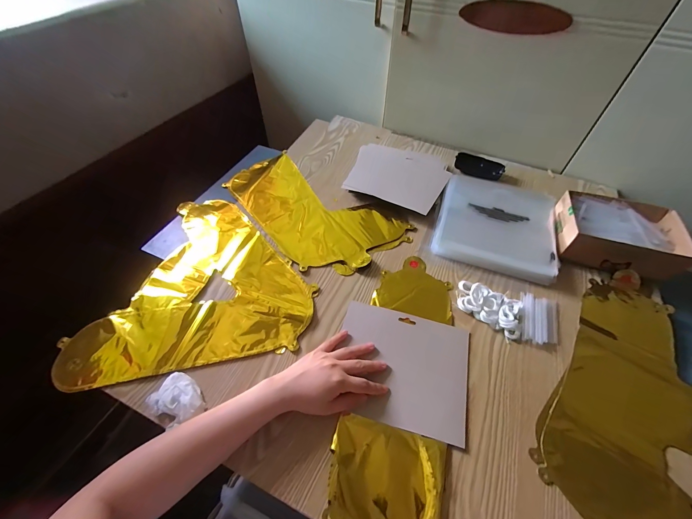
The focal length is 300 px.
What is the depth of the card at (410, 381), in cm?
44.3
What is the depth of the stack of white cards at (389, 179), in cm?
68.6
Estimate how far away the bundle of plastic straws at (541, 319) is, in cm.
47.7
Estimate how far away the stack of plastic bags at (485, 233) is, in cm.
60.0
